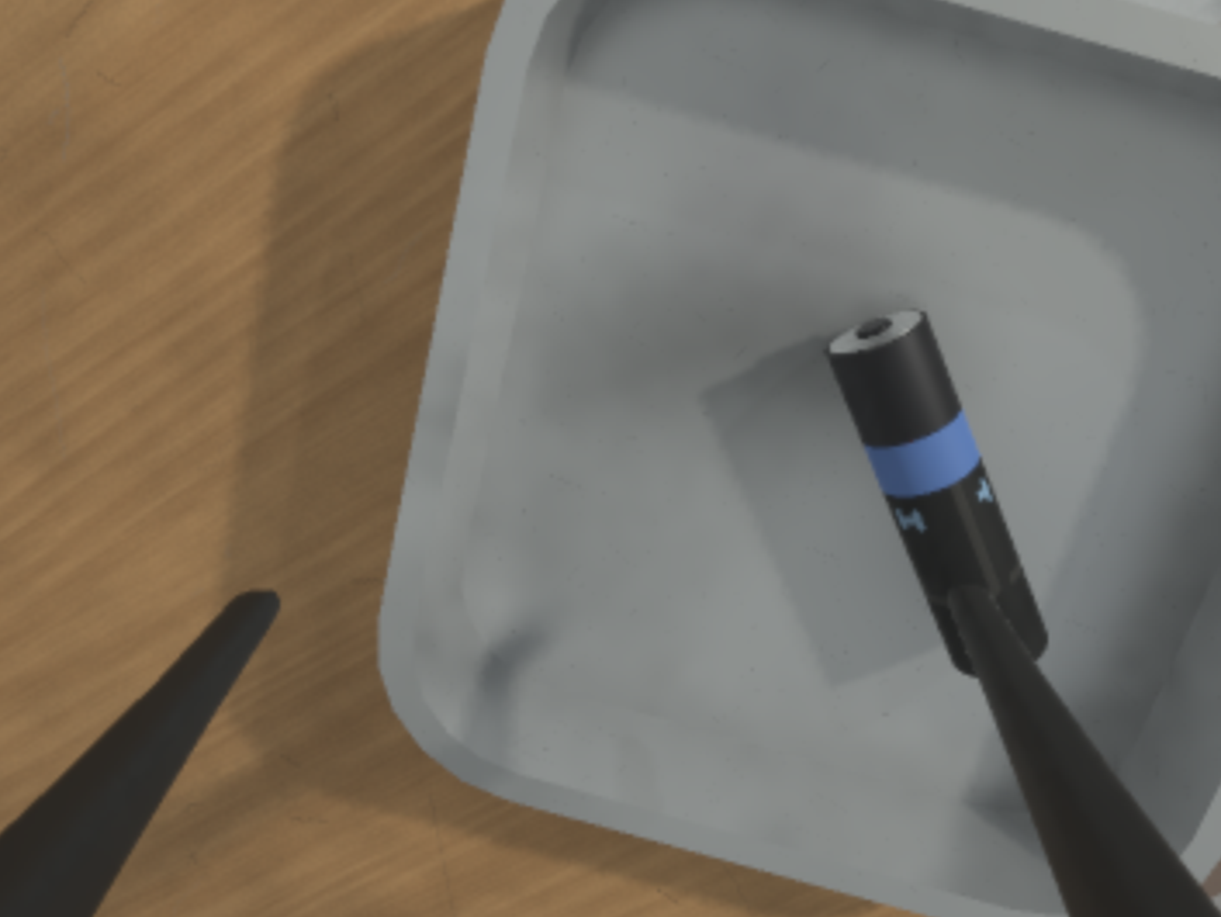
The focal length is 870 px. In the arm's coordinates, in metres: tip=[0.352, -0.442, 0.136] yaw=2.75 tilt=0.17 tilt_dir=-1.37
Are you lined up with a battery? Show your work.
Battery: pixel (932, 472)
Going straight down, the gripper lands at: (663, 463)
Offset right in the image ≈ 0.048 m
Offset up in the image ≈ 0.008 m
Image right, in the arm's axes = (cos(yaw), sin(yaw)) = (cos(2.75), sin(2.75)) = (-0.924, 0.382)
Image up, in the arm's axes = (-sin(yaw), cos(yaw)) = (-0.382, -0.924)
Move = offset right × image right + offset up × image up = 0.048 × (-0.924, 0.382) + 0.008 × (-0.382, -0.924) = (-0.047, 0.011) m
Target = tip + move = (0.352, -0.442) + (-0.047, 0.011) = (0.305, -0.431) m
Distance to move = √((-0.047)² + 0.011²) = 0.048 m
Lined up (within 0.02 m)? 0.048 ≥ 0.02, so no
